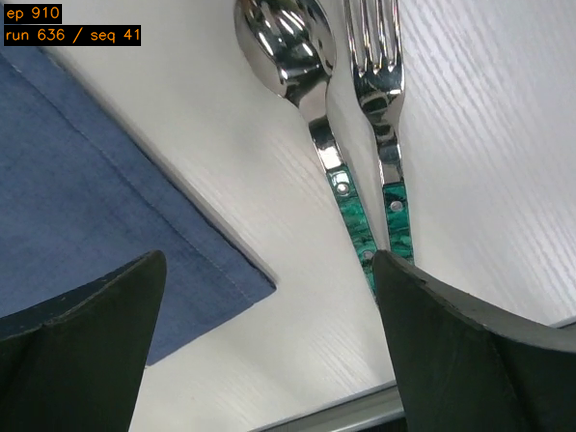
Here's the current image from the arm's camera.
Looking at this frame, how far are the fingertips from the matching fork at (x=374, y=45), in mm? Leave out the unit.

109

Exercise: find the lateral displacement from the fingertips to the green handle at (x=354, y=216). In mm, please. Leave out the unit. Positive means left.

-47

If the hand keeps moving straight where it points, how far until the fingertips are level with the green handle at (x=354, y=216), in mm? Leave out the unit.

49

